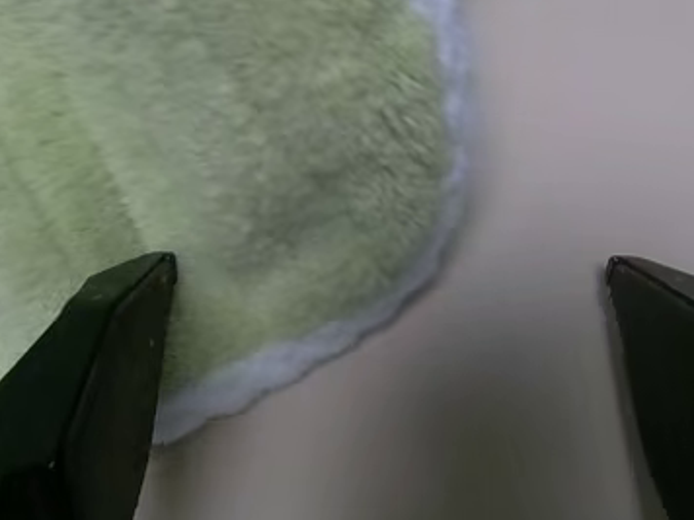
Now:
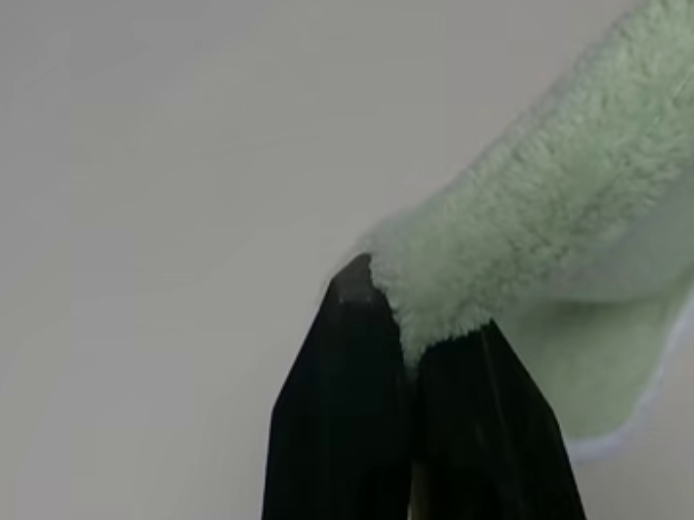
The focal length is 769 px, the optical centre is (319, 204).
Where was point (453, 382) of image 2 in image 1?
on the gripper
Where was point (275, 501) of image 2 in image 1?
on the gripper
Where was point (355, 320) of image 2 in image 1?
on the gripper
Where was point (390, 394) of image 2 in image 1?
on the gripper
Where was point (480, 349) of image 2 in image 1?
on the gripper
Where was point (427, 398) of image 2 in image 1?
on the gripper
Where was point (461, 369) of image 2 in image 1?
on the gripper
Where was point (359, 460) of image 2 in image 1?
on the gripper
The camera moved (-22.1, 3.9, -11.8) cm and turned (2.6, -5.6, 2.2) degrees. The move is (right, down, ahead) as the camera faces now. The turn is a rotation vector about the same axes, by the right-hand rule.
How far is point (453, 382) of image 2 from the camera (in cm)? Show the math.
In image 1: it moves with the camera, so can't triangulate
Depth ≈ 8.9 cm
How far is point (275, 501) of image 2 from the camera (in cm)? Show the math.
In image 1: it moves with the camera, so can't triangulate
Depth ≈ 7.3 cm
